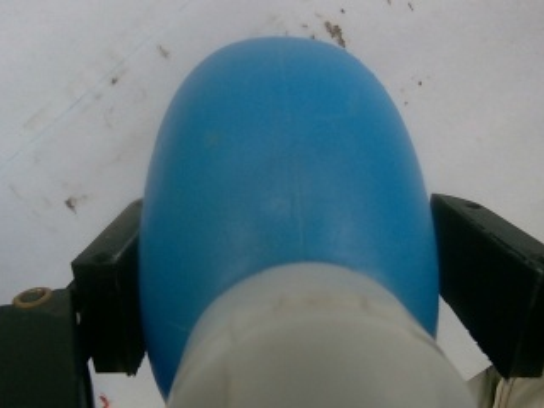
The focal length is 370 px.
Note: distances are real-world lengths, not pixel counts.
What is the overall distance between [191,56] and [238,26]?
0.101ft

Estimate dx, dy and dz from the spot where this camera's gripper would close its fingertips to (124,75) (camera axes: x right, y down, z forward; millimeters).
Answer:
(-89, -78, 88)

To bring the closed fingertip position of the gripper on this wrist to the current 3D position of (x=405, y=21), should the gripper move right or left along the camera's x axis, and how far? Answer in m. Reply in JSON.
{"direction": "right", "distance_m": 0.066}

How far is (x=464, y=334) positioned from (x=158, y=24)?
269mm

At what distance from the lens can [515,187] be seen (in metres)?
0.23

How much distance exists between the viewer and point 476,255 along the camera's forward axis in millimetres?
86

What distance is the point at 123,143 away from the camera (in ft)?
0.69

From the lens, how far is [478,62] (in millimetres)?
211

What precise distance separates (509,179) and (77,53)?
0.855 feet

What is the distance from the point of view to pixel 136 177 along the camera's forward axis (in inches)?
8.39

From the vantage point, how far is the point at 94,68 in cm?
20.0

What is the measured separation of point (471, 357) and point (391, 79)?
0.630 feet

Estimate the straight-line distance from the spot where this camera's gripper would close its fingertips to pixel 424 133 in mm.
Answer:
141

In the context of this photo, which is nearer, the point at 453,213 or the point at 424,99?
the point at 453,213

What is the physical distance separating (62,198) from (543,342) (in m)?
0.23

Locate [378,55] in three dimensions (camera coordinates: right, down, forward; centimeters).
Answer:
(5.9, -8.3, 20.7)

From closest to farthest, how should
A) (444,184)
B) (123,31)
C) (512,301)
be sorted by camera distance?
(512,301) → (123,31) → (444,184)

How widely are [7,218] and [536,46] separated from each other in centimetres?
32.2

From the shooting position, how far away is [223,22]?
0.653 feet

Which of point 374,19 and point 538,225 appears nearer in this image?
point 374,19

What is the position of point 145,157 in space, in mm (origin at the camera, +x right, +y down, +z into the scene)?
(-73, -27, 211)

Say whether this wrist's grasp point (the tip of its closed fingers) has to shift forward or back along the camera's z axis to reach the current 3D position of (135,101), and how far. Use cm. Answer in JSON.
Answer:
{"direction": "forward", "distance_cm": 9.1}

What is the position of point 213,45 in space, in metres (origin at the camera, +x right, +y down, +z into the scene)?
(-0.032, -0.087, 0.201)

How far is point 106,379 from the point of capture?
23.9cm

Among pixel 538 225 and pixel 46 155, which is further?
pixel 538 225

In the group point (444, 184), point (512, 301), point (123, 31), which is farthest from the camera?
point (444, 184)

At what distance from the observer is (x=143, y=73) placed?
0.662 ft
